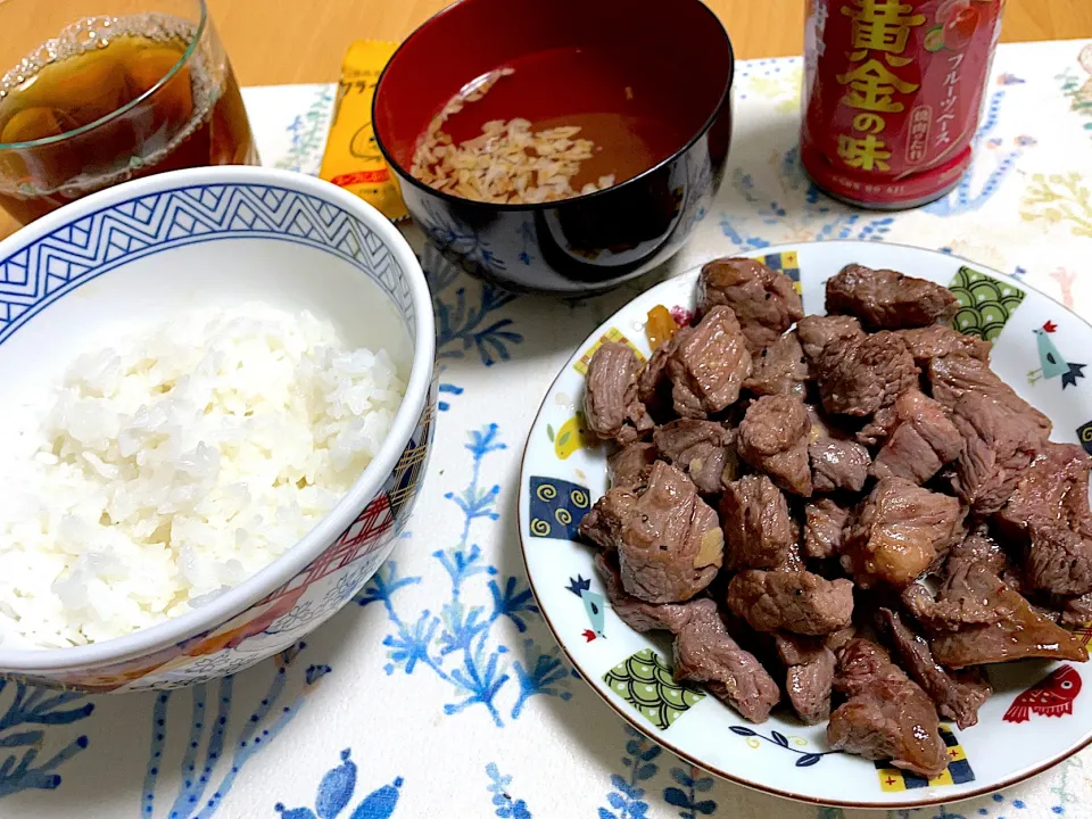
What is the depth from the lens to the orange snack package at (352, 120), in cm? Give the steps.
Opposite edges: (377, 40), (390, 220)
Physical size parallel to the image plane ≈ 7.2 cm
Size in pixels = √((390 − 377)² + (220 − 40)²) = 180 px
Focal length ≈ 950 px
Distance from the camera = focal length × physical size / size in pixels = 950 × 7.2 / 180 = 38.0 cm
